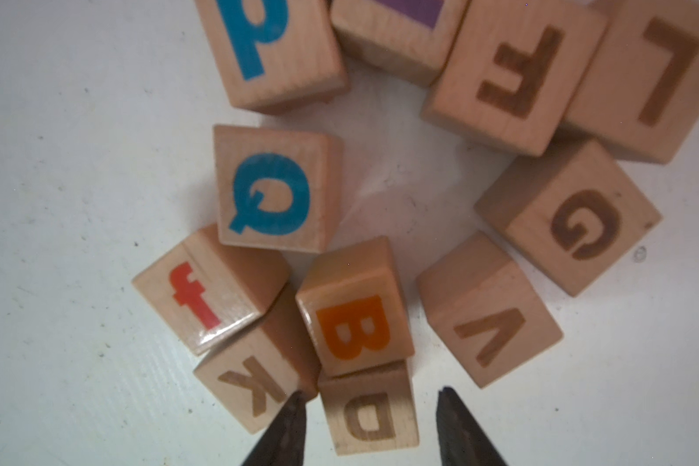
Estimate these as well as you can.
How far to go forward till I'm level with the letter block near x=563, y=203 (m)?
0.012 metres
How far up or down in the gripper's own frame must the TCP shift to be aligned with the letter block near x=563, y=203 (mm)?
60 millimetres up
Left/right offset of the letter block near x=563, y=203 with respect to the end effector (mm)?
49 millimetres to the right
